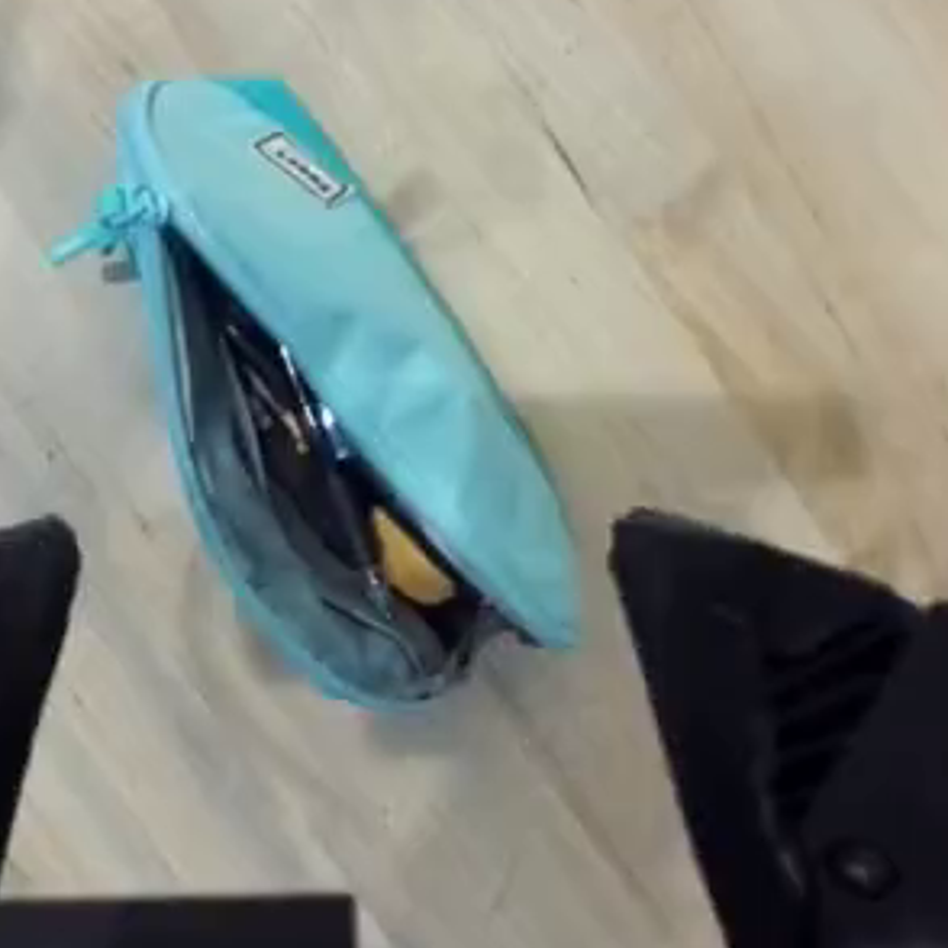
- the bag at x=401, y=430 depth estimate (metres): 0.368
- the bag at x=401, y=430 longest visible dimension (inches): 9.0
